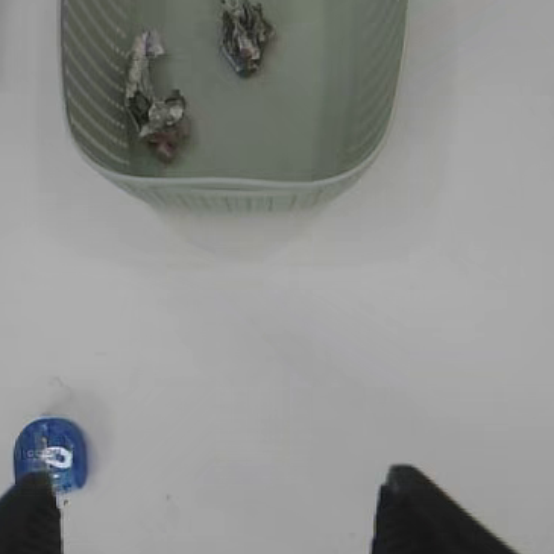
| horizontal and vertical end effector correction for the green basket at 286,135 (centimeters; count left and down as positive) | -4.7, -0.1 |
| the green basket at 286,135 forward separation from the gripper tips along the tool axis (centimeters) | 32.6 |
